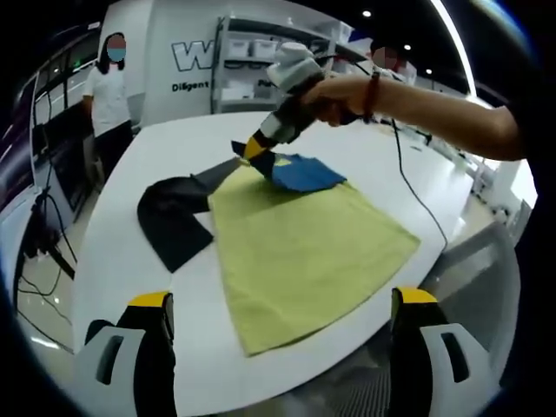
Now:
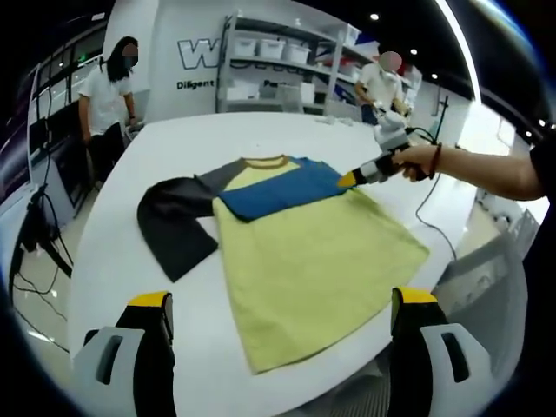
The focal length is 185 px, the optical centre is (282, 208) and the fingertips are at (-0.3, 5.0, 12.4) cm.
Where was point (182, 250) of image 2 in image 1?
[179, 244]
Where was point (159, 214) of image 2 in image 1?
[158, 211]
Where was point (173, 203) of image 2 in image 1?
[171, 201]
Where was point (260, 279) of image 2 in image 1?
[252, 267]
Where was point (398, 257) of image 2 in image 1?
[388, 246]
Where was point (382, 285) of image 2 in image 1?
[372, 272]
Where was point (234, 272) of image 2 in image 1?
[229, 261]
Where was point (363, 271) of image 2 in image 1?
[353, 259]
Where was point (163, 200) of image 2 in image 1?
[162, 198]
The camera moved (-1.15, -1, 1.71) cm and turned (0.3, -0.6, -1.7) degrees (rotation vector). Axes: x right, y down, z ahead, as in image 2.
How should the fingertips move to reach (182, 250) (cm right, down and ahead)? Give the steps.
Match in image 1: (179, 244)
Lens distortion: too large to triangulate
Estimated depth ≈ 22.8 cm
Right of the camera ≈ -14.0 cm
Down from the camera ≈ 6.0 cm
Offset = (right, down, depth) - fingertips = (-14.0, 6.0, 22.8) - (-0.3, 5.0, 12.4) = (-13.7, 1.0, 10.4) cm
Would the fingertips close on that exact spot? no
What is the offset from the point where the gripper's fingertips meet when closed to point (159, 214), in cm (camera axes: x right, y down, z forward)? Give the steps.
Match in image 1: (158, 211)
Lens distortion: too large to triangulate
Estimated depth ≈ 26.1 cm
Right of the camera ≈ -20.6 cm
Down from the camera ≈ 1.0 cm
Offset = (right, down, depth) - fingertips = (-20.6, 1.0, 26.1) - (-0.3, 5.0, 12.4) = (-20.3, -4.0, 13.7) cm
Would the fingertips close on that exact spot? no
